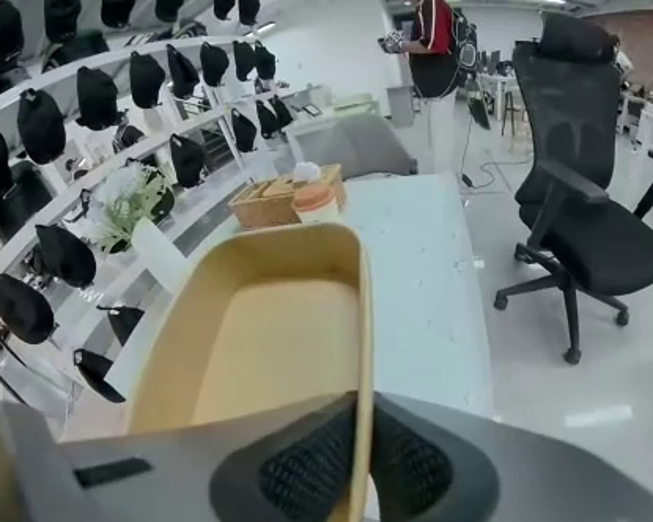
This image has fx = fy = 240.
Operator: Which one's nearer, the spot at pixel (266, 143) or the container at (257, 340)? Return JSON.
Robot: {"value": "container at (257, 340)"}
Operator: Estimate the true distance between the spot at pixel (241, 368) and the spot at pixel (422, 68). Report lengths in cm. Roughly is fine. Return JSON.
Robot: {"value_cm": 192}
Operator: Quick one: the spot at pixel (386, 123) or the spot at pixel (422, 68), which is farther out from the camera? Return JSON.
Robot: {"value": "spot at pixel (422, 68)"}
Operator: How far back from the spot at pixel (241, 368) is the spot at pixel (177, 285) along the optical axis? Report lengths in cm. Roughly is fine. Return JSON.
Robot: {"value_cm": 30}
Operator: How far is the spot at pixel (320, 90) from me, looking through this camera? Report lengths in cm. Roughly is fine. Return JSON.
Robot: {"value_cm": 458}
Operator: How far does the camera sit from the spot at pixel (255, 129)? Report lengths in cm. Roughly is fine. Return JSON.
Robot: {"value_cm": 137}
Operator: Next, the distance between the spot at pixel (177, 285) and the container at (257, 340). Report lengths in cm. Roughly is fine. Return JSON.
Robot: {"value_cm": 39}
